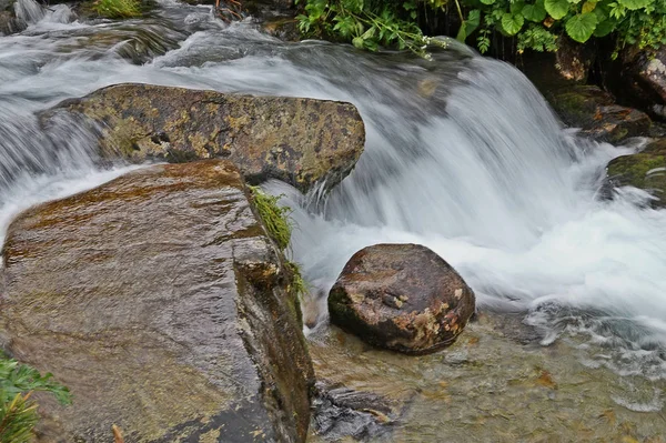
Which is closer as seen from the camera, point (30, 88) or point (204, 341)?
point (204, 341)

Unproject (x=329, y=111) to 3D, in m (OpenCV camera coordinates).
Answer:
(-0.03, -0.79, 4.59)

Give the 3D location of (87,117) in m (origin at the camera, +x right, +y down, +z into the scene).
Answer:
(-1.71, -0.73, 4.44)

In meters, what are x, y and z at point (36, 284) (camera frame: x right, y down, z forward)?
(-1.24, 0.26, 2.67)

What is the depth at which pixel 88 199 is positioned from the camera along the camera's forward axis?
332cm

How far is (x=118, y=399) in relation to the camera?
217 cm

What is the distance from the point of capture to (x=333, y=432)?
118 inches

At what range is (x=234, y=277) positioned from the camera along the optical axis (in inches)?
105

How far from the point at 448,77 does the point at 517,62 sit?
1.39 meters

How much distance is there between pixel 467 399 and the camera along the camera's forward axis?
333 cm

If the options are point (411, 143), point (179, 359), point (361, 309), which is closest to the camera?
point (179, 359)

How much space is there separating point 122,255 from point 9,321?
520mm

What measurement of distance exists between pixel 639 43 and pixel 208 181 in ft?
18.3

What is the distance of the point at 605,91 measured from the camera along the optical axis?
7324 millimetres

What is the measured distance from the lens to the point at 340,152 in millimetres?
4477

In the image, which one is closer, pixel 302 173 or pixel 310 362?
pixel 310 362

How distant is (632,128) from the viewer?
6.61m

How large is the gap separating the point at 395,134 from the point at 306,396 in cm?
310

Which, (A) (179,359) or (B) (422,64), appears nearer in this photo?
(A) (179,359)

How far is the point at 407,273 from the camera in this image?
3826mm

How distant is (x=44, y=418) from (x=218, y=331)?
647 millimetres

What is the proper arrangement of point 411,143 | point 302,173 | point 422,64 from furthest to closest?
1. point 422,64
2. point 411,143
3. point 302,173

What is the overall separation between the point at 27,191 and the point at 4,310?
1682mm
